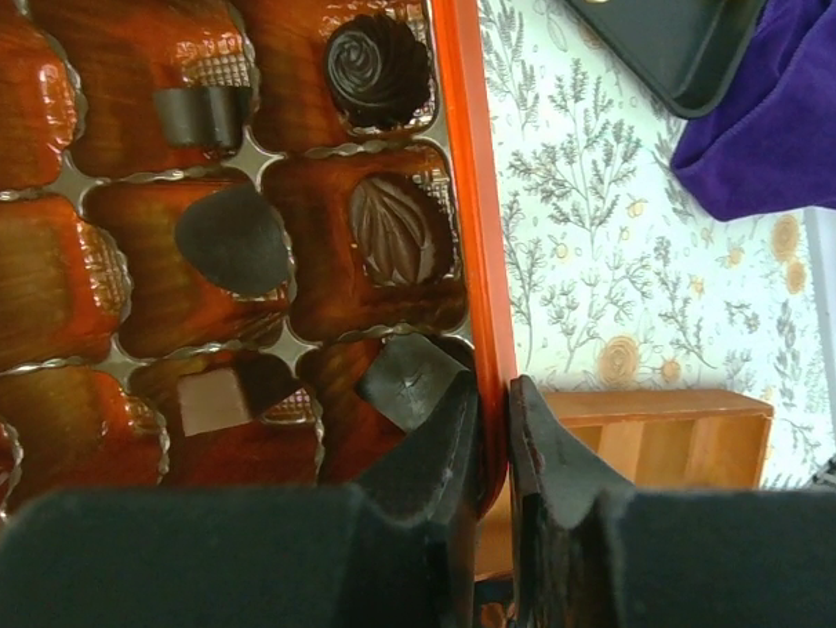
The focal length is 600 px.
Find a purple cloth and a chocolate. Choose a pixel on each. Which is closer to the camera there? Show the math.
Purple cloth: at (770, 155), depth ≈ 41.7 cm
Chocolate: at (377, 54), depth ≈ 14.7 cm
Comparison: 14.7 < 41.7
Closer to the camera: chocolate
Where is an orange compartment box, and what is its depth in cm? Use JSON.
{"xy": [104, 373], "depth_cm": 15.3}
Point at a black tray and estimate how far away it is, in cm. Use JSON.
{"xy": [676, 28], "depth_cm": 39.8}
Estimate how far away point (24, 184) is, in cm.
15.0
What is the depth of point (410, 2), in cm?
14.8
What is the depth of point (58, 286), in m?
0.153
